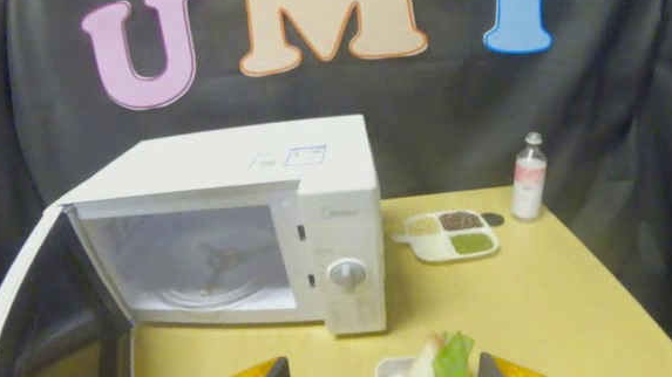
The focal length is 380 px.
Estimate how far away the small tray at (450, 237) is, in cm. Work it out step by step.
Physical size ≈ 17.2 cm
Edges: (399, 242), (492, 231)
Apparent size = sqrt((492 - 399)^2 + (242 - 231)^2) = 94 px
Distance = focal length * physical size / apparent size = 380 * 17.2 / 94 = 69.5 cm
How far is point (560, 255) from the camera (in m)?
0.596
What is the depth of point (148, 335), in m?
0.483
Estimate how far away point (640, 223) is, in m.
0.837
